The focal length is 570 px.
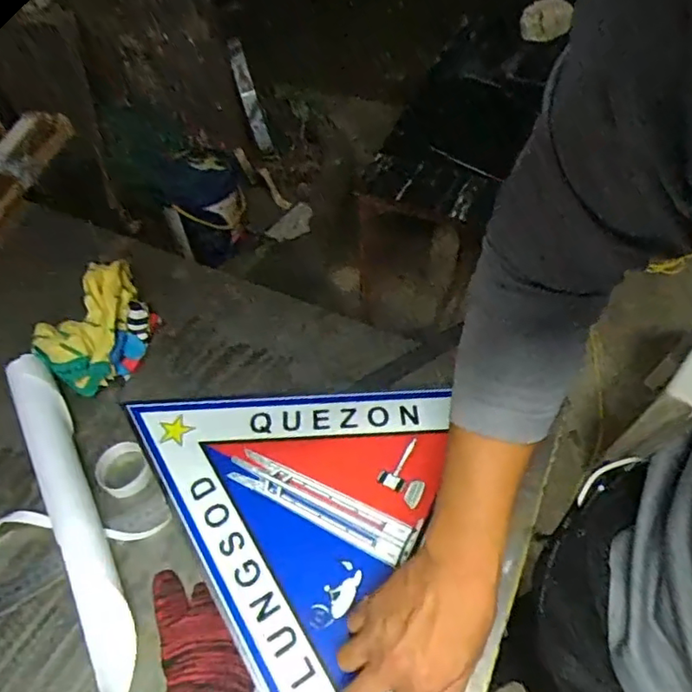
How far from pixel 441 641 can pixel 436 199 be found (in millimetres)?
1011

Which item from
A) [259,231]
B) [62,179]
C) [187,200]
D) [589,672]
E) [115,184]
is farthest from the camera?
[259,231]

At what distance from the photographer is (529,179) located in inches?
12.80

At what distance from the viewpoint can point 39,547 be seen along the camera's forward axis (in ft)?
1.97

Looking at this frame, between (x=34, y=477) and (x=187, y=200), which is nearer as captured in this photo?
(x=34, y=477)

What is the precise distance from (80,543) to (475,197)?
90.7 centimetres

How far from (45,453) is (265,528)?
27.0cm

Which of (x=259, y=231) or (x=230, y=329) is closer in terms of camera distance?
(x=230, y=329)

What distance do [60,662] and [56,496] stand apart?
158mm

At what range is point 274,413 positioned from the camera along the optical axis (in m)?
0.61

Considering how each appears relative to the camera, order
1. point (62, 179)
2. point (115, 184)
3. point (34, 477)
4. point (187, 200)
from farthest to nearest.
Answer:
1. point (187, 200)
2. point (115, 184)
3. point (62, 179)
4. point (34, 477)

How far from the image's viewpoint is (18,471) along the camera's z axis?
2.123 feet

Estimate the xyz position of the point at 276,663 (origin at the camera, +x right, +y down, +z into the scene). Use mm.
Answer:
(-58, 265, 479)

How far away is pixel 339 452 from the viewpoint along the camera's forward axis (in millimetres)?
580

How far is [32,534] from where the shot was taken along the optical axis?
609mm

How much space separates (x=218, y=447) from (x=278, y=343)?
0.17m

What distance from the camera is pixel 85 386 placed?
0.68 meters

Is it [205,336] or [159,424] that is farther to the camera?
[205,336]

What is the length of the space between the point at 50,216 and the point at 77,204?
20.7 centimetres

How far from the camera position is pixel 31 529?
0.61 meters

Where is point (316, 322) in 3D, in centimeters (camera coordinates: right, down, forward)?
(-3.7, -3.0, 73.1)

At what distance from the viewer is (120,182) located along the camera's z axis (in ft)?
4.24

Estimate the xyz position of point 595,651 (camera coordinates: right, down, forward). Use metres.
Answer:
(0.200, 0.245, 0.460)
